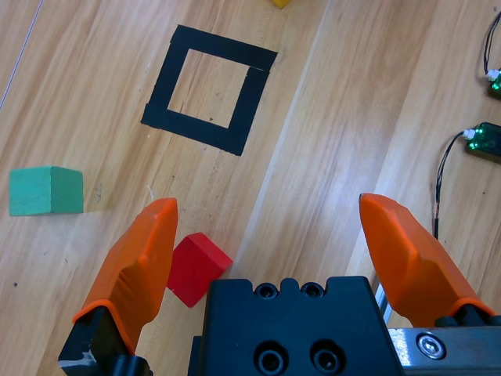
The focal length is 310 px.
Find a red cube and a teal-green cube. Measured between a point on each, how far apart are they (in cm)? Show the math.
Red cube: pixel (199, 262), depth ~ 23.5 cm
Teal-green cube: pixel (45, 189), depth ~ 25.6 cm
Gap in the image plane ~ 14.4 cm
Depth gap = 25.6 - 23.5 = 2.1 cm
Distance = sqrt(gap in the image plane**2 + depth gap**2) = sqrt(14.4**2 + 2.1**2) = 14.6 cm
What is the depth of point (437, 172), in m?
0.255
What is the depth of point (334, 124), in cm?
27.0
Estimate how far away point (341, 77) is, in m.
0.273
